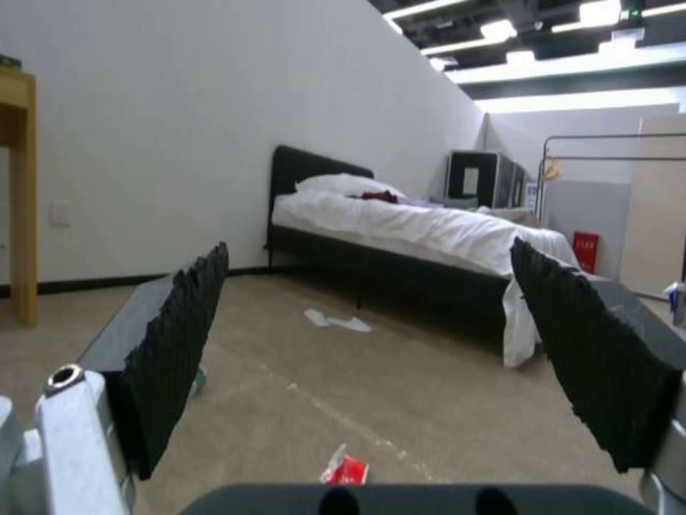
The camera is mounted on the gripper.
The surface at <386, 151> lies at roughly 415.1 centimeters from the camera.
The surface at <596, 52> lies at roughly 687.5 centimeters from the camera.
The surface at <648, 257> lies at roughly 484.4 centimeters from the camera.
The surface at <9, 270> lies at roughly 169.5 centimeters from the camera.
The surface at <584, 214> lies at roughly 535.5 centimeters from the camera.
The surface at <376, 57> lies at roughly 383.9 centimeters from the camera.
